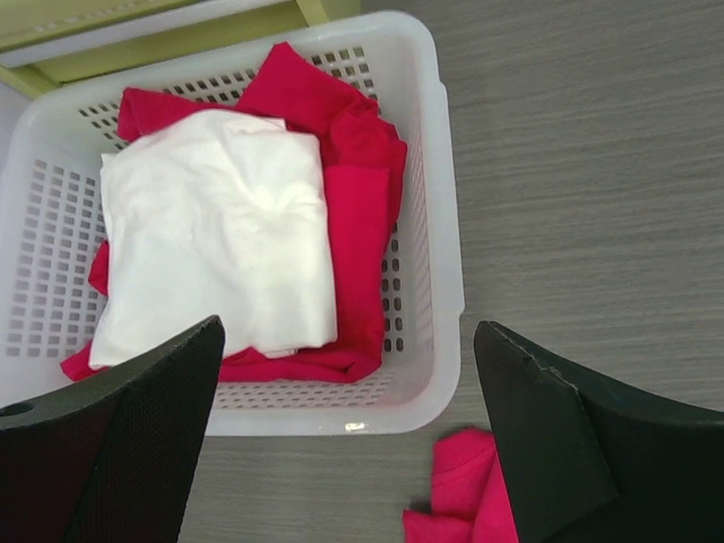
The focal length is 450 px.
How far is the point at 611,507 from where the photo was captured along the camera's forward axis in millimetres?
73

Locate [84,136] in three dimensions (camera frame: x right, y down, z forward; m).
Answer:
(-0.246, -0.122, 0.388)

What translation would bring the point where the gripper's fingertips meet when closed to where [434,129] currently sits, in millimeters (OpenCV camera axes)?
(46, -104, 113)

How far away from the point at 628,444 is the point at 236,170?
0.313 metres

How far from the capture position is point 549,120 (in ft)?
1.165

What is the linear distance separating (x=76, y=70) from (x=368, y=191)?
0.269 m

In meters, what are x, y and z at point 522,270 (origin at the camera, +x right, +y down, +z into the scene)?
(0.120, -0.002, 0.336)

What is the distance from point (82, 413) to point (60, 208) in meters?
0.385

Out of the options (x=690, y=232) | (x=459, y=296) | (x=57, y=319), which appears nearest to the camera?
(x=459, y=296)

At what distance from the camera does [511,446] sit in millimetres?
116

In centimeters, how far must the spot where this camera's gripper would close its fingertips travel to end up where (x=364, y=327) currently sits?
17.7

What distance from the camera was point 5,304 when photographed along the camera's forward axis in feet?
1.103

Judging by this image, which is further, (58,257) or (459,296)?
(58,257)

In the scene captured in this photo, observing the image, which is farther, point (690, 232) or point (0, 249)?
point (0, 249)

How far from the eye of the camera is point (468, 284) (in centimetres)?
34.3

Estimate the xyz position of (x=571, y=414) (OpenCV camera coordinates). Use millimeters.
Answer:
(40, 27, 85)

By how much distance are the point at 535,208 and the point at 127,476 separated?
32.7 centimetres

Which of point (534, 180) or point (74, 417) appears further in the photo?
point (534, 180)

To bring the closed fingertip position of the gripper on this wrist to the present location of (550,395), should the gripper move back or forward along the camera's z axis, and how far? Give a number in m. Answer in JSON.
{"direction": "back", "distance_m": 0.055}

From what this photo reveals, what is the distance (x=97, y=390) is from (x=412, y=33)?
0.900ft

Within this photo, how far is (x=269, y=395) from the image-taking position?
29.3 centimetres

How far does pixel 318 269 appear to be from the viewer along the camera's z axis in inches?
12.30

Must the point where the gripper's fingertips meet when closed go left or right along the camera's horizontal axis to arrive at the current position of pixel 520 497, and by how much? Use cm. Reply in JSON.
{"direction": "right", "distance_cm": 4.3}

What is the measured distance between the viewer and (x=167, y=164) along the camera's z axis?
0.346 meters

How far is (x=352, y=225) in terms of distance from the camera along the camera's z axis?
0.323 meters

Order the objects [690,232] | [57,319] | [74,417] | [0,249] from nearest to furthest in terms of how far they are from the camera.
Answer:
1. [74,417]
2. [690,232]
3. [0,249]
4. [57,319]

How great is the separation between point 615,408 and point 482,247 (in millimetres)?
281
